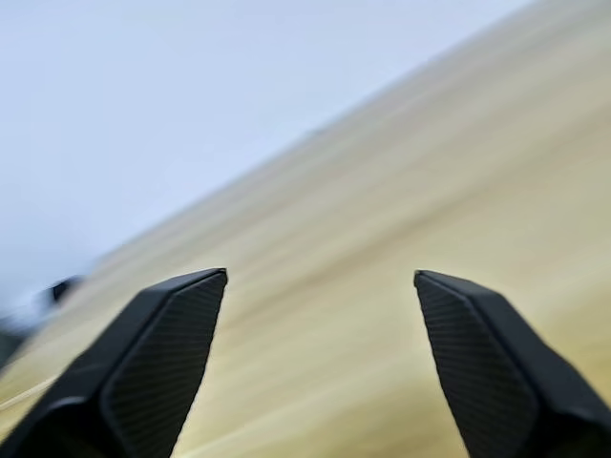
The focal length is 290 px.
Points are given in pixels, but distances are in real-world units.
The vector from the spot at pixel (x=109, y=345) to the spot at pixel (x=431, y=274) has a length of 81 millimeters.
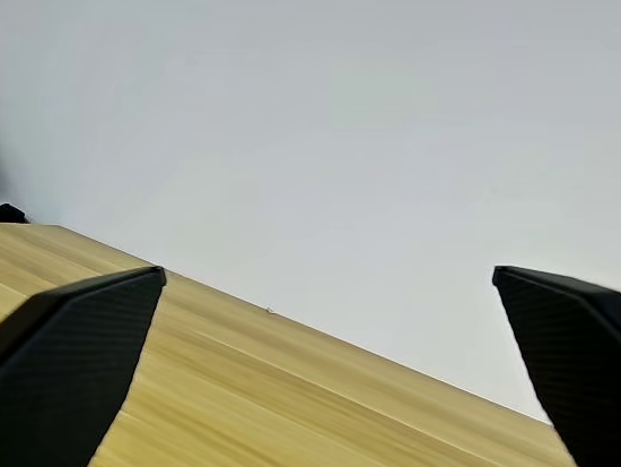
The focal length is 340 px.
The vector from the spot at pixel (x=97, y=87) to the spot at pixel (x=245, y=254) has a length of 559 millimeters.
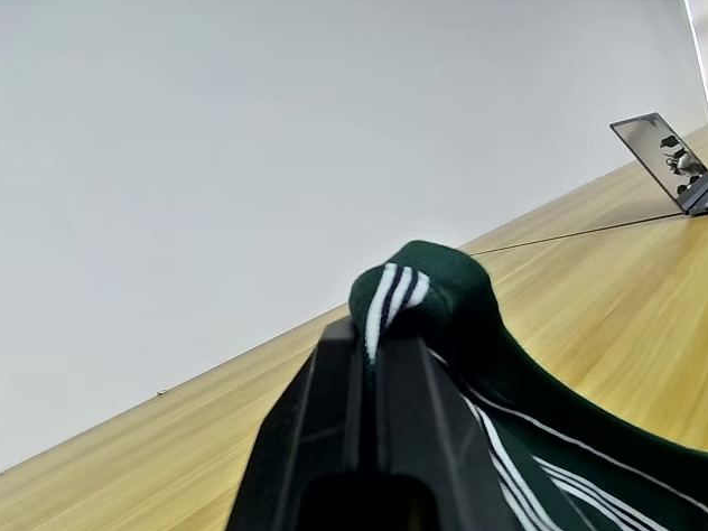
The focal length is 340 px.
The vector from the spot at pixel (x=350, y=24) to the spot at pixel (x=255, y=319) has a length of 713 millimeters.
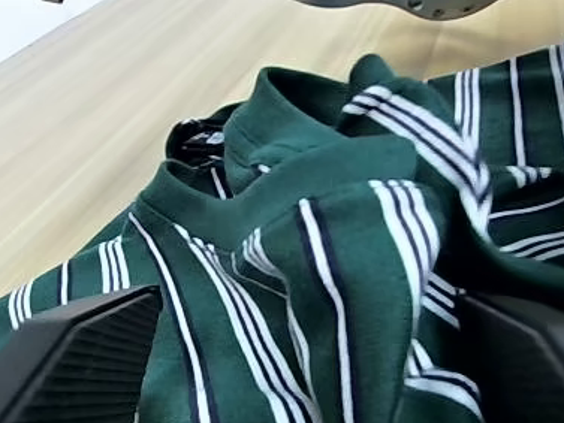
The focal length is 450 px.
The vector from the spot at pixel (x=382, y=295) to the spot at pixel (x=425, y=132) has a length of 52 millimeters.
